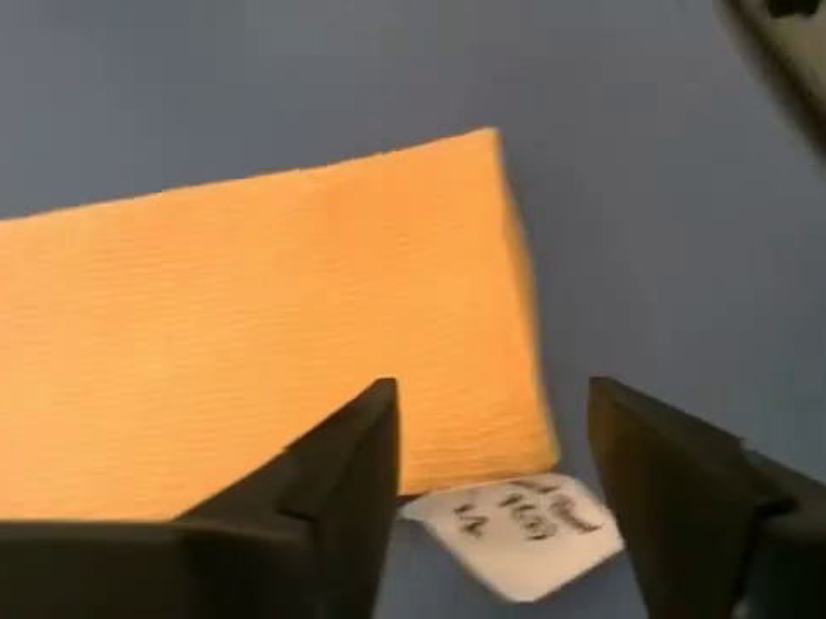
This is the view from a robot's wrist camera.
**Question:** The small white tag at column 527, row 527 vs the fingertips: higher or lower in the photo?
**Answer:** lower

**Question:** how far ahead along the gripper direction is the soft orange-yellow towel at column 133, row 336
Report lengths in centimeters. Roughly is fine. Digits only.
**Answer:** 8

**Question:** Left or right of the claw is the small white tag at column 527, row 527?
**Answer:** right

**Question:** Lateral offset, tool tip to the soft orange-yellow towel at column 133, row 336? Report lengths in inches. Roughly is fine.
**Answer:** left by 5

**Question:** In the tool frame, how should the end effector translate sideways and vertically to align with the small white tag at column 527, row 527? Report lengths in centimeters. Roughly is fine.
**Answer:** right by 1, down by 4

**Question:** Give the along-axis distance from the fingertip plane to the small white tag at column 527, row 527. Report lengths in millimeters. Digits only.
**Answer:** 14

